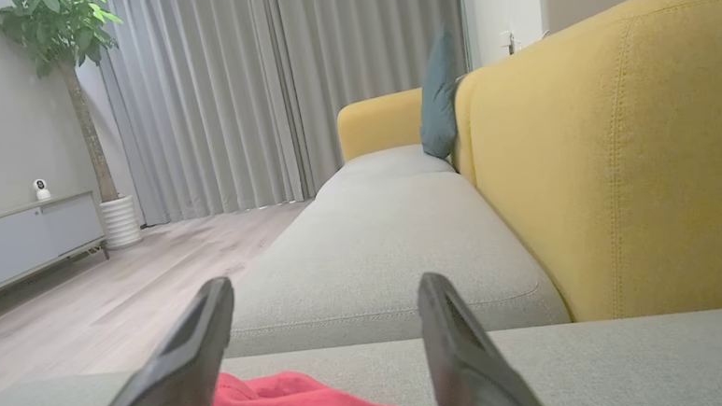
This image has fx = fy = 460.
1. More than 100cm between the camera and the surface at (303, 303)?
No
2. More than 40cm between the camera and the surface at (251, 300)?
Yes
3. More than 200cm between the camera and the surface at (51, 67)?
Yes
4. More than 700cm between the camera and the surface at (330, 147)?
No
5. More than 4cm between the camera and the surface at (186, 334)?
Yes
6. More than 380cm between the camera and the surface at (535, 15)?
No
